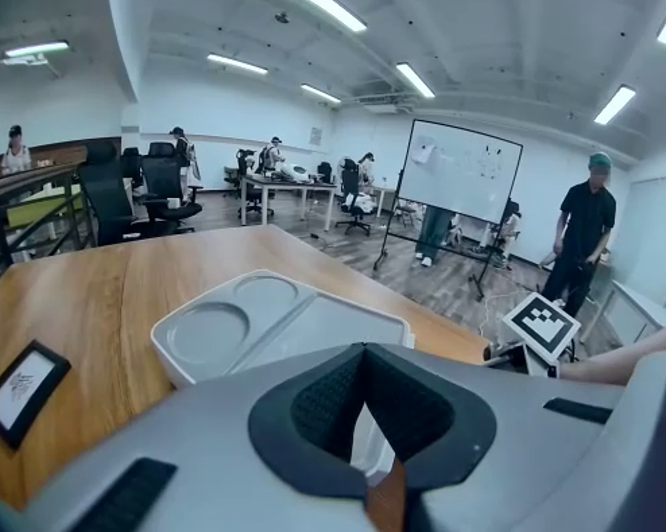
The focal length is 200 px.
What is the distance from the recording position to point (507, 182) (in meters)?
1.686

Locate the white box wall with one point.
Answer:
(363, 435)

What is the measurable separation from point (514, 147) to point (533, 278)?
2.836 meters

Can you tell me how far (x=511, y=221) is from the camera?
10.540ft

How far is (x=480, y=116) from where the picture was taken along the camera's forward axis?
323.4 centimetres

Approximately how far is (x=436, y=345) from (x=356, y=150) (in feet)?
21.833

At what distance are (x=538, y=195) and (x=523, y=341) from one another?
5.433 m

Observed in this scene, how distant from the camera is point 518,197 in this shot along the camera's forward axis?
333.1 centimetres

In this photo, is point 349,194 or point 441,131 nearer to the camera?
point 441,131

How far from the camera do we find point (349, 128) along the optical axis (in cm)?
573.5

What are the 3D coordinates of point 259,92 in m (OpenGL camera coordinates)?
(-2.179, 4.694, -4.398)

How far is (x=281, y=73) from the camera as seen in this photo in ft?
13.356

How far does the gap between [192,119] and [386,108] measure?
5.189 metres

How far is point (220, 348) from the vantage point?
20.1cm

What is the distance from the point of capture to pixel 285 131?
5.415 meters

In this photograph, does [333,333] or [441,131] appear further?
[441,131]

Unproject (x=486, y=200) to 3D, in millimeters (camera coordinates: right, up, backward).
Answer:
(1739, 739, -1868)

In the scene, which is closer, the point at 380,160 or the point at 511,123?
the point at 511,123
